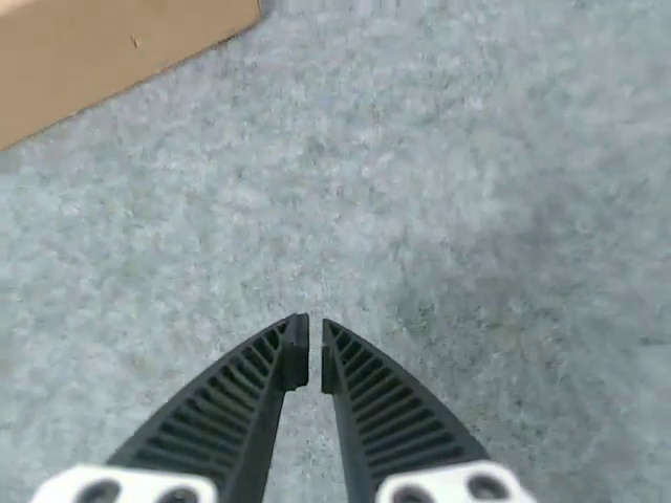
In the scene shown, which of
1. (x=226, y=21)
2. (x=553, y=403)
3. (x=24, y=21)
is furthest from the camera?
(x=226, y=21)

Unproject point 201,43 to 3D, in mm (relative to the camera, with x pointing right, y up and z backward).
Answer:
(-79, 115, -262)

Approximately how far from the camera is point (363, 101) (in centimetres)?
24.4

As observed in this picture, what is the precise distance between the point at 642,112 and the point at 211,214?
211 mm

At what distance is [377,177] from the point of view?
0.228 meters

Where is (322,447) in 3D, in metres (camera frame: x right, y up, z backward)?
(-0.009, -0.078, -0.189)

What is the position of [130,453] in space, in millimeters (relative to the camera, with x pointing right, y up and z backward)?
(-36, -34, -80)

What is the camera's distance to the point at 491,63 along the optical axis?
24.2cm

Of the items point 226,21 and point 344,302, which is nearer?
point 344,302

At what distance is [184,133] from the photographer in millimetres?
250

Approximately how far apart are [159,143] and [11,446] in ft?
0.511

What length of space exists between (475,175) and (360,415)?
15.5 centimetres

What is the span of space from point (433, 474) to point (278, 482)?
0.128 meters

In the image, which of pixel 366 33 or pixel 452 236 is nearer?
pixel 452 236

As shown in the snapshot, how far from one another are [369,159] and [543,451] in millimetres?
146

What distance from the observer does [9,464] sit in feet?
0.652

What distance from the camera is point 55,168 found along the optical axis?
0.825 feet

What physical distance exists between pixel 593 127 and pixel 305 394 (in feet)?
0.592

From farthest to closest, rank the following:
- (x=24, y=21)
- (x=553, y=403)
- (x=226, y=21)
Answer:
1. (x=226, y=21)
2. (x=24, y=21)
3. (x=553, y=403)

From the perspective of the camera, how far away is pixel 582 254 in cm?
20.4

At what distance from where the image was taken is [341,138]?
0.238 meters

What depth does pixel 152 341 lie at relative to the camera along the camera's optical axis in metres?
0.212
